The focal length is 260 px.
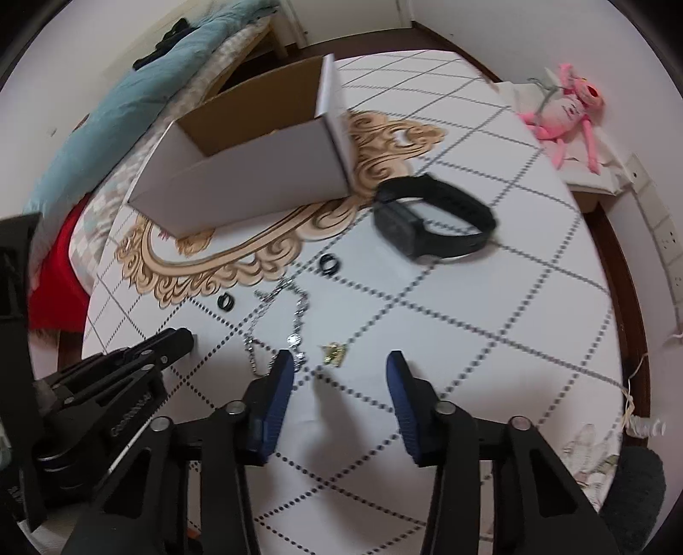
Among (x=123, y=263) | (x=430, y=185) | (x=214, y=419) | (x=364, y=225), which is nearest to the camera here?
(x=214, y=419)

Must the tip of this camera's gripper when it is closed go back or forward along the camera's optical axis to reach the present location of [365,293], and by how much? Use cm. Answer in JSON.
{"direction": "forward", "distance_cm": 2.4}

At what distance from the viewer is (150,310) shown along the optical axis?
200 mm

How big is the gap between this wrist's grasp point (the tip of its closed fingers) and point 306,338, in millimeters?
32

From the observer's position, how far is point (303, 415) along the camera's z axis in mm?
137

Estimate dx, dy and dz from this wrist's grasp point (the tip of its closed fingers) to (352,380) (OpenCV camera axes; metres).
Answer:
(0.006, 0.012, 0.009)

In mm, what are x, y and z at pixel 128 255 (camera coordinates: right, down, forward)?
(-258, -42, 245)

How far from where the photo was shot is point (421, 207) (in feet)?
0.533

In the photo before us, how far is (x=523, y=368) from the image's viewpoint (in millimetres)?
114

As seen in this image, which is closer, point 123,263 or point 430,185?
point 430,185

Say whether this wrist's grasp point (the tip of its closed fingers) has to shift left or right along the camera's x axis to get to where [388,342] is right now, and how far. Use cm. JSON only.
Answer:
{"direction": "right", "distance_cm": 2.6}

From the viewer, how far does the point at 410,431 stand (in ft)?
0.249

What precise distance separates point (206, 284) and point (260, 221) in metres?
0.065

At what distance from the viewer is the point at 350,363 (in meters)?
0.141

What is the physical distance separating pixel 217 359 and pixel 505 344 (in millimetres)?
181

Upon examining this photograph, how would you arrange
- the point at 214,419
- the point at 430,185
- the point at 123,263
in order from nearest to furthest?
the point at 214,419 → the point at 430,185 → the point at 123,263

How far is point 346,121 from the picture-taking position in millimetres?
188

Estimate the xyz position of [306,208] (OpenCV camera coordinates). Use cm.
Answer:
(-2.4, -6.0, 18.6)

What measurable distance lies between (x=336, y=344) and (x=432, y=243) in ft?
0.251

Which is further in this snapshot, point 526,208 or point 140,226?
point 140,226

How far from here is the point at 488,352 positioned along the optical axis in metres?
0.123

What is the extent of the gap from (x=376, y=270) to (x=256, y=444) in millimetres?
117

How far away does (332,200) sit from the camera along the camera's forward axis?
18.3 centimetres

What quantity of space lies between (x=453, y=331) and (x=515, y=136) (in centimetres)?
18.4

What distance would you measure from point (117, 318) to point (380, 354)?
28.1cm

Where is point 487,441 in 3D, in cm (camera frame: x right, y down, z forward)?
(4.7, 4.8, 6.4)

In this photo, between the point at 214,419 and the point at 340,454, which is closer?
the point at 214,419
